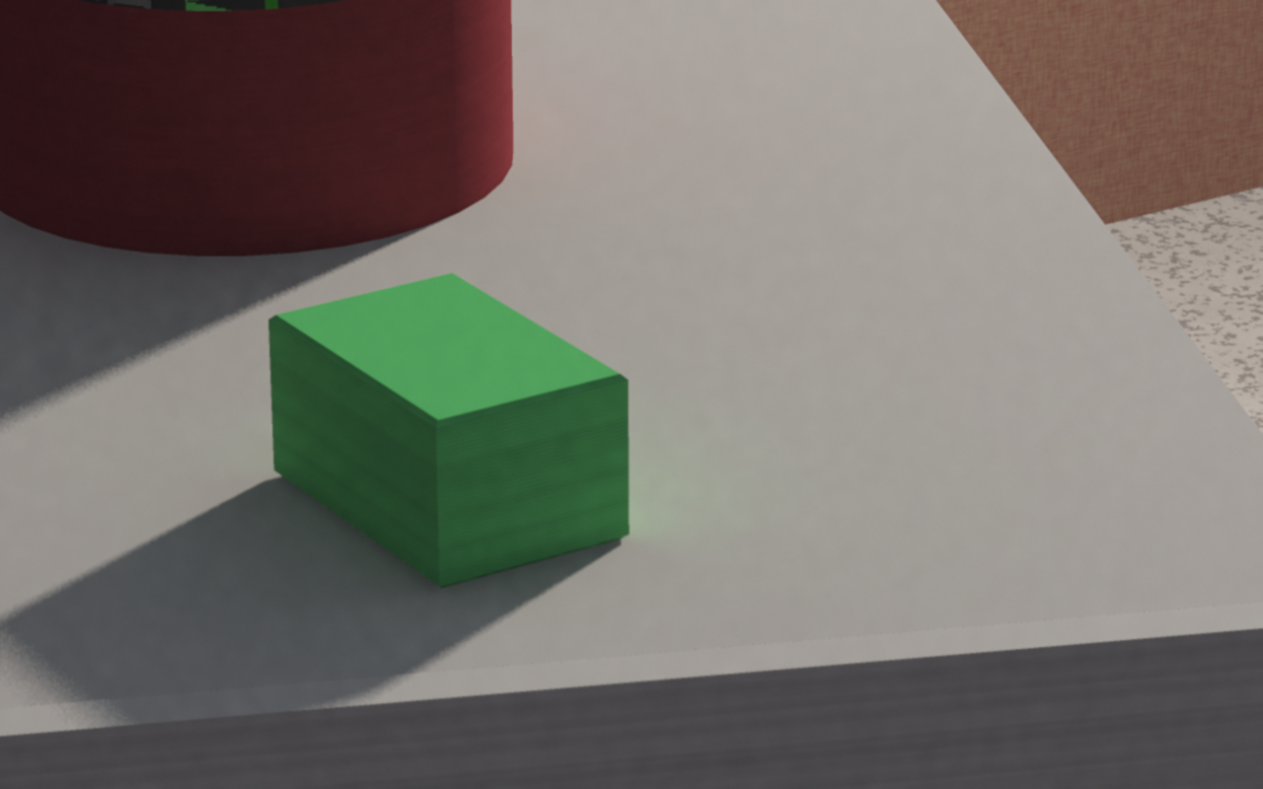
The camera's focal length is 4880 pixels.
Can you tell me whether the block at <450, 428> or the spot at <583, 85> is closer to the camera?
block at <450, 428>
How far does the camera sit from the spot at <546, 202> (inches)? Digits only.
30.5
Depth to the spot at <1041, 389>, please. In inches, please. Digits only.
27.8
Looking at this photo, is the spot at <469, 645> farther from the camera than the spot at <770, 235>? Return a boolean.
False
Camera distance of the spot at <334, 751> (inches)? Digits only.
24.2
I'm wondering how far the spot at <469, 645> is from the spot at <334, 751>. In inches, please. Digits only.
1.0
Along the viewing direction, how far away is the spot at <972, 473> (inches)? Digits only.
26.7
